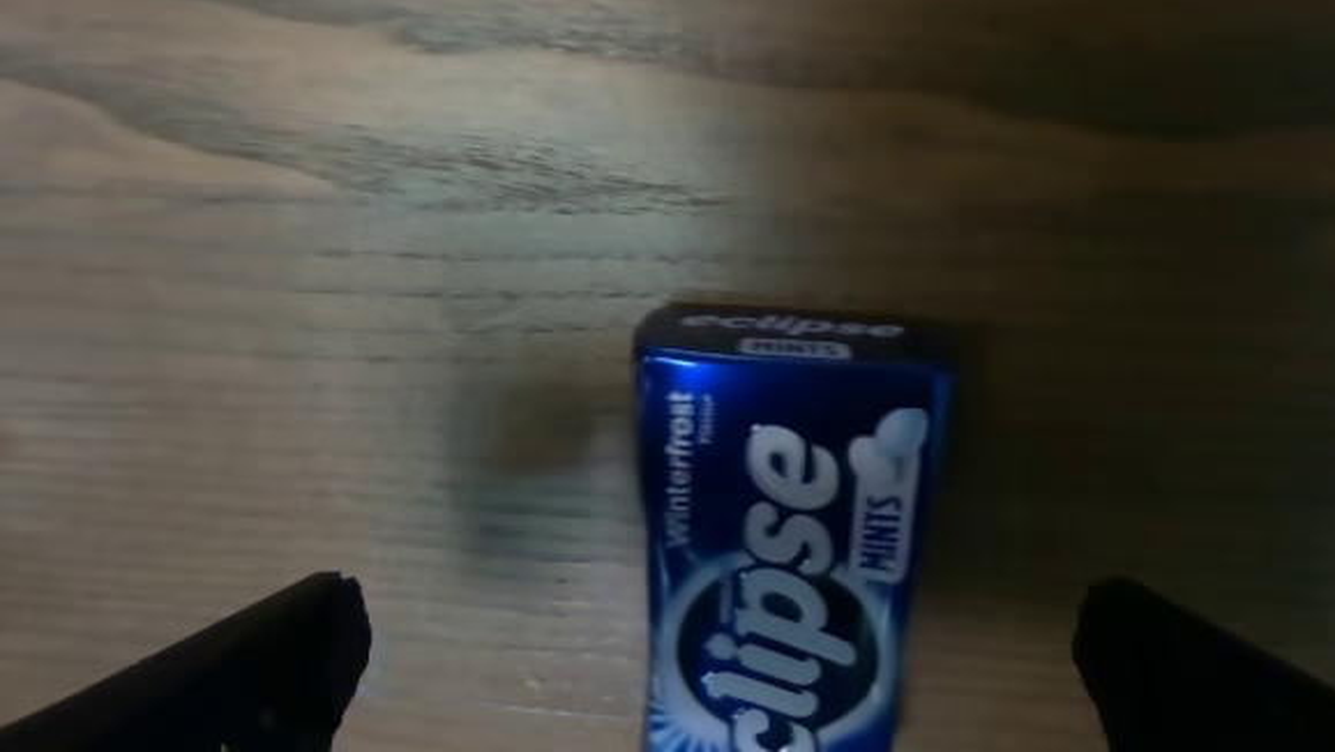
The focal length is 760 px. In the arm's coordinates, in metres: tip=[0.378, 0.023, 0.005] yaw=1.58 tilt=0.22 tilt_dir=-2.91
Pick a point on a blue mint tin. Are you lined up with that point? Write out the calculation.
Blue mint tin: pixel (792, 395)
Where the gripper would land: (735, 575)
Offset right in the picture ~ 0.007 m
Offset up in the picture ~ 0.026 m
Picture right, in the arm's axes = (cos(yaw), sin(yaw)) = (cos(1.58), sin(1.58)) = (-0.009, 1.000)
Picture up, in the arm's axes = (-sin(yaw), cos(yaw)) = (-1.000, -0.009)
Move = offset right * picture right + offset up * picture up = 0.007 * (-0.009, 1.000) + 0.026 * (-1.000, -0.009) = (-0.026, 0.007) m
Goal = tip + move = (0.378, 0.023) + (-0.026, 0.007) = (0.352, 0.030) m
Length of the move = sqrt((-0.026)**2 + 0.007**2) = 0.027 m
Lined up (within 0.02 m)? 0.027 >= 0.02, so no
